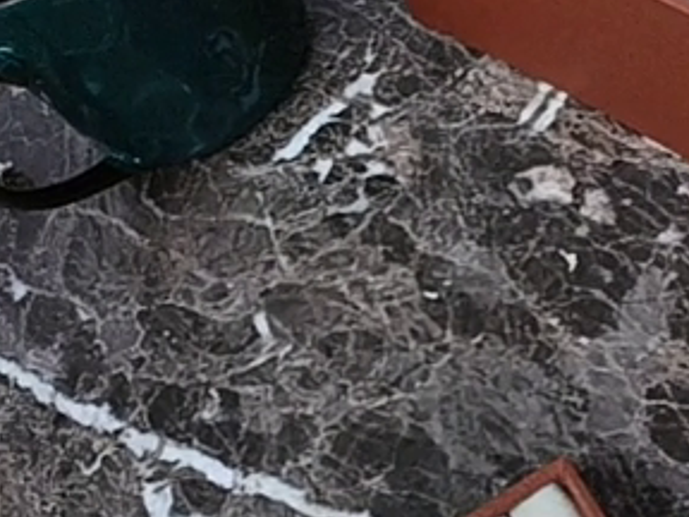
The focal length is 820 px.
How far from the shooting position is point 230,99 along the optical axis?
0.231 meters

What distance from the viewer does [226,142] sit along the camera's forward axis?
243 millimetres

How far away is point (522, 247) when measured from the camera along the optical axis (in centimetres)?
20.1

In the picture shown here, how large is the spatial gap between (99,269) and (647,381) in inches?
6.38

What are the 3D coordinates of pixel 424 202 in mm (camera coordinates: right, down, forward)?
(21, -15, 216)

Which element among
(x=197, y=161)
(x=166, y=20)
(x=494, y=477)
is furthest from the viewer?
(x=197, y=161)

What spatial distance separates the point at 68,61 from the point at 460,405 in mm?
129

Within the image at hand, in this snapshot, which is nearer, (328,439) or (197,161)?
(328,439)

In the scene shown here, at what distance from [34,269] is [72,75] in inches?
3.20

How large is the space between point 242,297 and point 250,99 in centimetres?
5.9

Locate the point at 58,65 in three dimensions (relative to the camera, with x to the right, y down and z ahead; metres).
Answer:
(-0.073, -0.049, 0.197)

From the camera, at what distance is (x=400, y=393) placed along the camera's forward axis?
19.5 centimetres

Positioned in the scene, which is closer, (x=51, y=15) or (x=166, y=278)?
(x=51, y=15)

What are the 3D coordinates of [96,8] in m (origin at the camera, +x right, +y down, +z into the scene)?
(-0.059, -0.060, 0.185)

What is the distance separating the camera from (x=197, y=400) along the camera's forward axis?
0.700ft

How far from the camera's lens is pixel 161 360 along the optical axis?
0.733 feet

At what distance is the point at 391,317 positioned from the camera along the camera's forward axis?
0.671ft

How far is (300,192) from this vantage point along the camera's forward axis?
0.760ft

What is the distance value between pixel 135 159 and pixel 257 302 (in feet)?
0.196

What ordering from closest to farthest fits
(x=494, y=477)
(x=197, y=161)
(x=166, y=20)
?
(x=494, y=477) < (x=166, y=20) < (x=197, y=161)

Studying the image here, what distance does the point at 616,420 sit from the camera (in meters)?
0.174

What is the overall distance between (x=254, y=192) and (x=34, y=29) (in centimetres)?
8.0
